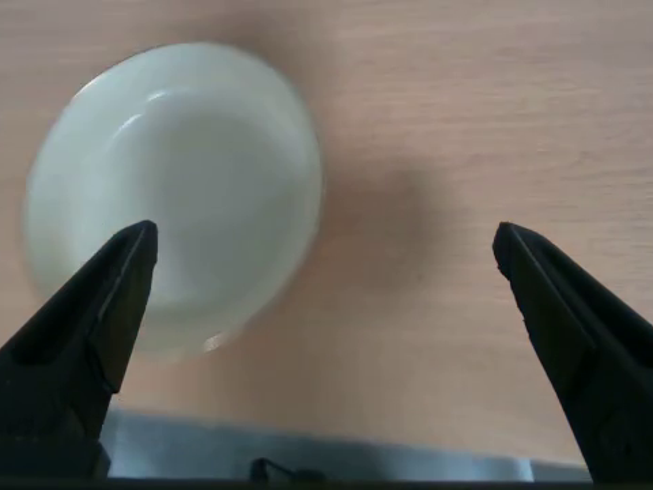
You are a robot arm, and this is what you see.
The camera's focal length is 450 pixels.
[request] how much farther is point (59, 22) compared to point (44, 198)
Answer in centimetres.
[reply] 4.2
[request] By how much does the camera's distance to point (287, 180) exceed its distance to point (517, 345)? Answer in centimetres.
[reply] 3.0
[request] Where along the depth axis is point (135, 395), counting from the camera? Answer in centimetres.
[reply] 18.3
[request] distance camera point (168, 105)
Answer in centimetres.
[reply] 22.3
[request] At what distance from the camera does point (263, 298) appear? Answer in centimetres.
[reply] 18.6
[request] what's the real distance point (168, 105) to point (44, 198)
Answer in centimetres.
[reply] 7.7
